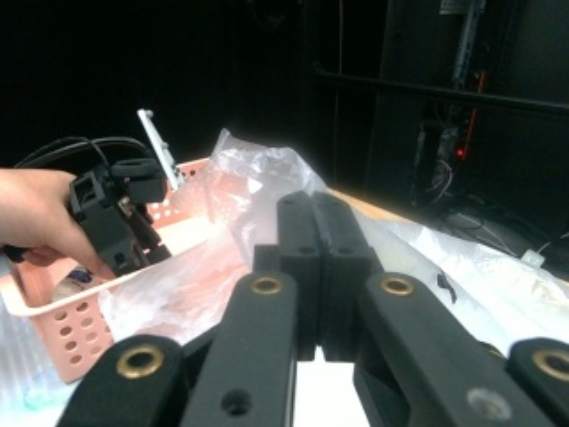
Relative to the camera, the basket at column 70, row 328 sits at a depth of 0.28 m.
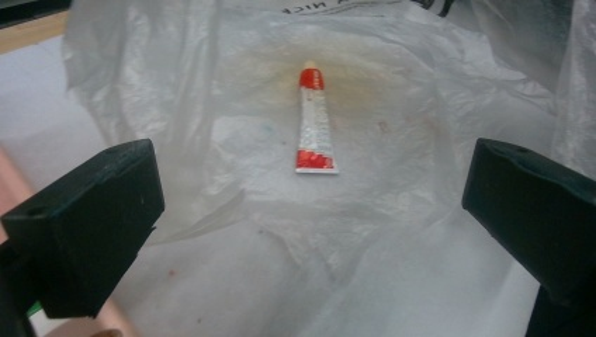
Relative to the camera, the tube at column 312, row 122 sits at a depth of 0.27 m.
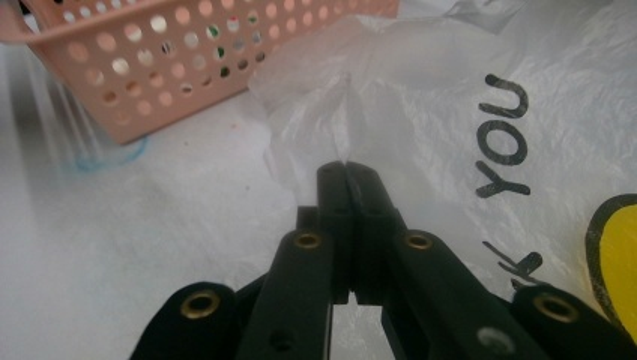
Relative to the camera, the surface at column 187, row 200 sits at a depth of 0.19 m.
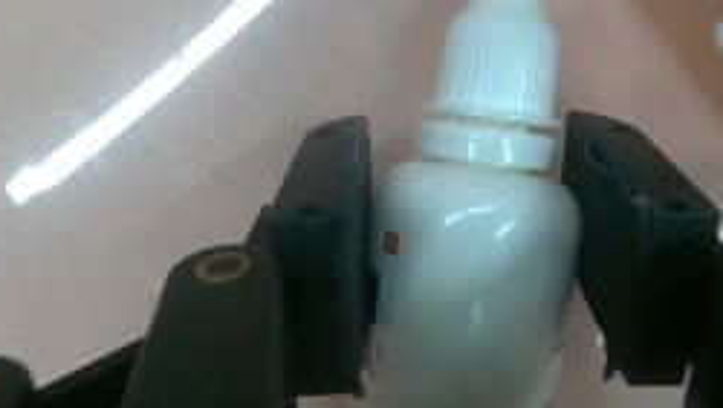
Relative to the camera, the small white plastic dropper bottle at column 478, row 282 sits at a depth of 0.08 m.
